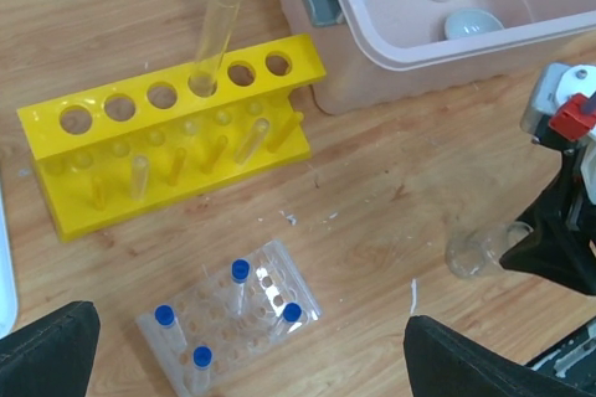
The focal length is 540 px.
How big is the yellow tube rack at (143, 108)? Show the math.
Real span ≈ 22.6 cm
Edge pixels: (38, 175), (288, 101)
Apparent span = sqrt((288 - 38)^2 + (175 - 101)^2) = 261 px
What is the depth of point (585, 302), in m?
0.548
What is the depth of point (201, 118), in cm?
45.8
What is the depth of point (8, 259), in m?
0.415
